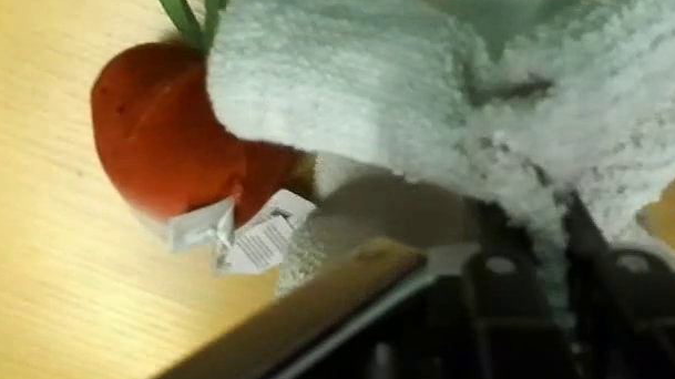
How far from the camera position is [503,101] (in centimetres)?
14.9

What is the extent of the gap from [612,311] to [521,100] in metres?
0.05

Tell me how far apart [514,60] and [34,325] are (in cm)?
32.4

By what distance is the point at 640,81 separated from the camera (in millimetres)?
145

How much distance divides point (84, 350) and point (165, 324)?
0.04m

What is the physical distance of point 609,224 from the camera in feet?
0.51

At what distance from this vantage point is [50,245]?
1.286 ft

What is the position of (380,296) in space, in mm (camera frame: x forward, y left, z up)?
(116, -6, -15)

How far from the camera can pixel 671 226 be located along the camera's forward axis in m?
0.37

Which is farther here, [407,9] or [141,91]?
[141,91]

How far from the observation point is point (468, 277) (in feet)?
0.41

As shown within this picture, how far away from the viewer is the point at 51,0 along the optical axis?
0.36 metres

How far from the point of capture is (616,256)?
12.8cm

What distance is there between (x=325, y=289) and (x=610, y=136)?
6.4cm

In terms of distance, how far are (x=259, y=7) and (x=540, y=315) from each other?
0.296ft

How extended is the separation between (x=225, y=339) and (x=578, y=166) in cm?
7.5

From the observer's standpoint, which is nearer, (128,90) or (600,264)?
(600,264)

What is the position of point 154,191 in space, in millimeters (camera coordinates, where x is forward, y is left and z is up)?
(312, 69, 0)

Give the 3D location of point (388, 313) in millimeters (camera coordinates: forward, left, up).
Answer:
(115, -7, -17)

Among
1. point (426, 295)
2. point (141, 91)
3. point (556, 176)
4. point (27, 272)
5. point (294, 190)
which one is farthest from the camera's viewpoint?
point (27, 272)

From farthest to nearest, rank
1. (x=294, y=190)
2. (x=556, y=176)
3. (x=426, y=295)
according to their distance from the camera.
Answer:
(x=294, y=190), (x=556, y=176), (x=426, y=295)

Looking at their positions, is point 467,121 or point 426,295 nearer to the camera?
point 426,295

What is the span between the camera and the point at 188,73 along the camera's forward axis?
320 mm
